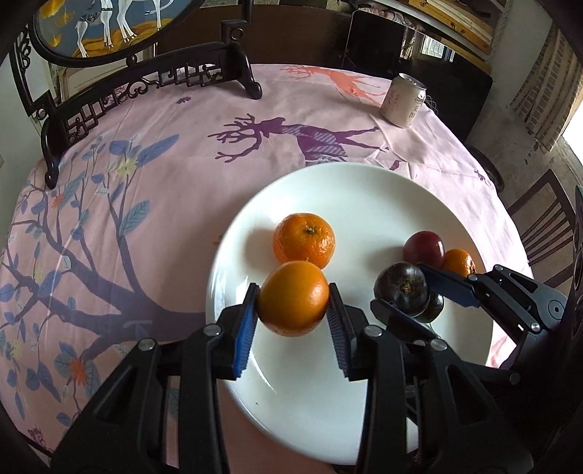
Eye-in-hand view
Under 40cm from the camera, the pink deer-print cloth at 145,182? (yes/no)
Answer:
Yes
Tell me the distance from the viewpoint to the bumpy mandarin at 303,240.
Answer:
15cm
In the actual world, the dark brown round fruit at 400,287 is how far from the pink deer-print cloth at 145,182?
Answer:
26cm
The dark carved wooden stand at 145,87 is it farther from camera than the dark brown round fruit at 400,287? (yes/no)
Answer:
Yes
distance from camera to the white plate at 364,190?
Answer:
21cm
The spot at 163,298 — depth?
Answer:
15cm
